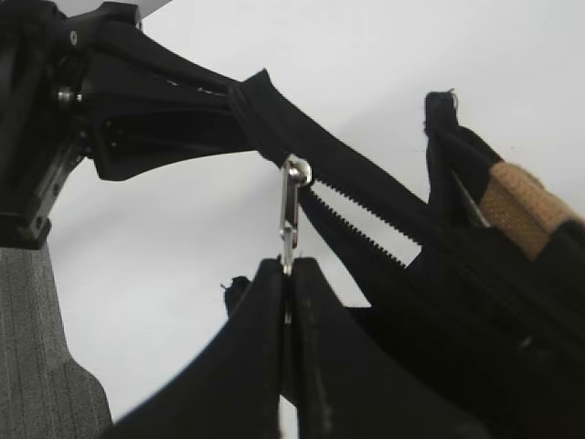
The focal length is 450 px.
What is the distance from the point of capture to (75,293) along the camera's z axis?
1.355 feet

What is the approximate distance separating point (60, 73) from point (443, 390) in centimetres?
19.9

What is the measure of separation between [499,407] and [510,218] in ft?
0.179

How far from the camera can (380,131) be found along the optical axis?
0.378 m

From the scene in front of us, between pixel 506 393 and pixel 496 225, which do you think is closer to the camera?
pixel 506 393

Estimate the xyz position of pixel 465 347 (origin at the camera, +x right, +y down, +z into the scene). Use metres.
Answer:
(0.047, 0.039, 0.123)

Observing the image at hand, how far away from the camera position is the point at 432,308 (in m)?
0.127

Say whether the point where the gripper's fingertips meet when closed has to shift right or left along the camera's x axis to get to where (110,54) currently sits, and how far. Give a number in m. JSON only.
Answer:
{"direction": "left", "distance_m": 0.083}

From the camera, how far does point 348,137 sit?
0.386m

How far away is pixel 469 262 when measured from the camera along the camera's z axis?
0.128 metres

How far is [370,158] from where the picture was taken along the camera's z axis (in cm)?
36.9

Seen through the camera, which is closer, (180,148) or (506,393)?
(506,393)

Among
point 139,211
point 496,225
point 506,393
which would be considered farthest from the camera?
point 139,211

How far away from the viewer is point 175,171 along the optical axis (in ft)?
1.444

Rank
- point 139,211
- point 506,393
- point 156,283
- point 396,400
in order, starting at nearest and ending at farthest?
point 396,400 < point 506,393 < point 156,283 < point 139,211

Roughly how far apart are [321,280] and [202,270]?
289 mm

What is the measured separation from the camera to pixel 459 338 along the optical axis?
4.87 inches

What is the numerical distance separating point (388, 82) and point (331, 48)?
0.080 m

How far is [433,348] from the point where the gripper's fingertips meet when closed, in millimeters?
44

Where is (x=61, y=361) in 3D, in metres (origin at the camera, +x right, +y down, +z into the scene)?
(-0.649, 0.443, 1.262)

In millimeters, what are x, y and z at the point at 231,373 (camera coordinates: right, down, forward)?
(-10, 26, 70)

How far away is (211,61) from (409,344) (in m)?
0.434

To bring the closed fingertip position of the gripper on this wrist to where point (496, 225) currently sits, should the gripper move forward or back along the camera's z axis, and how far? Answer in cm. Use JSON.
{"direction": "forward", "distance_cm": 2.3}

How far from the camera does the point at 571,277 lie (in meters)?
0.123

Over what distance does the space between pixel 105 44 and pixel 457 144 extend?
0.160 metres

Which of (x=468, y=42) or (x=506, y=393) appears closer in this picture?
(x=506, y=393)

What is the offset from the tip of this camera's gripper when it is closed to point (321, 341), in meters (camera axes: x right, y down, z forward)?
(0.006, -0.001, -0.041)
